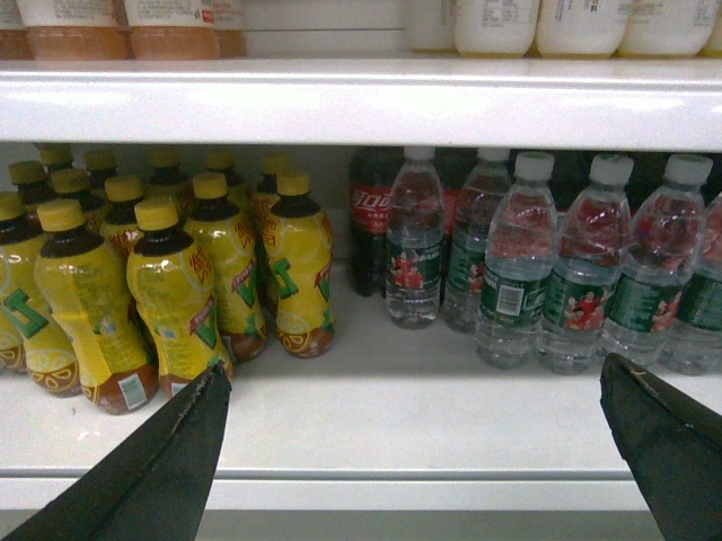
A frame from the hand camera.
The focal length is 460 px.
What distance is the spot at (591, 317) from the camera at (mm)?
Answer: About 431 mm.
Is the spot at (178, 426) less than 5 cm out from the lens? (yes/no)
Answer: no
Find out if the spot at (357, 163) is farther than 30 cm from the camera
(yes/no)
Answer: yes
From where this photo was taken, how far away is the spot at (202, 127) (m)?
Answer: Roughly 0.228 m.
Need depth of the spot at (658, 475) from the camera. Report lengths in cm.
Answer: Depth: 8.4 cm.
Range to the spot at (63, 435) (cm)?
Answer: 40.8 cm.
